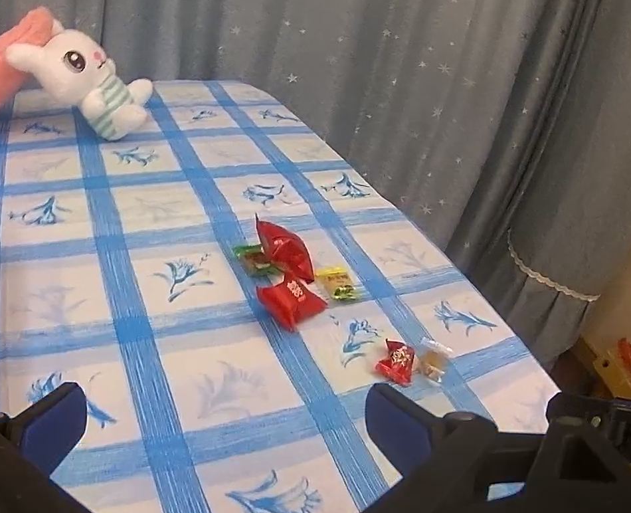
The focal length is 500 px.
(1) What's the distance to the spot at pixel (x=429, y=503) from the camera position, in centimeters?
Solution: 6.9 cm
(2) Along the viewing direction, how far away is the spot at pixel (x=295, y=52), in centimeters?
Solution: 92.8 cm
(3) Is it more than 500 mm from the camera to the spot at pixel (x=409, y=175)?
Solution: yep
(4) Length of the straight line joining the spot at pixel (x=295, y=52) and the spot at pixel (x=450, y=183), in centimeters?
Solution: 57.8 cm
